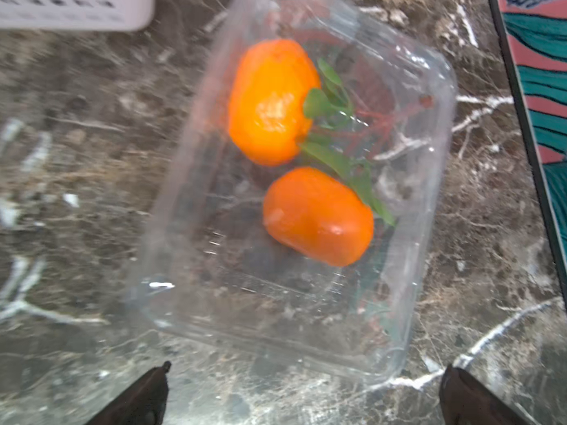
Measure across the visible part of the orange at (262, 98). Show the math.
Real span ≈ 4.3 cm
Edges: (231, 91), (302, 108)
Apparent span = √((302 - 231)² + (108 - 91)²) = 73 px
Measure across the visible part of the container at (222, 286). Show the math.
Real span ≈ 26.2 cm
Edges: (258, 353), (353, 6)
Apparent span = √((353 - 258)² + (353 - 6)²) = 360 px
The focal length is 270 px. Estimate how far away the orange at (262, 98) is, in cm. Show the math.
Distance from the camera = focal length × real span / apparent span = 270 × 4.3 / 73 = 15.9 cm
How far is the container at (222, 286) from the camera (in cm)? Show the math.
Distance from the camera = focal length × real span / apparent span = 270 × 26.2 / 360 = 19.6 cm
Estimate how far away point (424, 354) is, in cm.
21.1
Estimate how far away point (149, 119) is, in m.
0.181
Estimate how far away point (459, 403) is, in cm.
8.4
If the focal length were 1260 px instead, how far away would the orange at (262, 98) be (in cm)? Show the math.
Distance from the camera = focal length × real span / apparent span = 1260 × 4.3 / 73 = 74.2 cm
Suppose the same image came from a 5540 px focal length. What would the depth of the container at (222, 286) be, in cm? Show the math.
Distance from the camera = focal length × real span / apparent span = 5540 × 26.2 / 360 = 403.2 cm
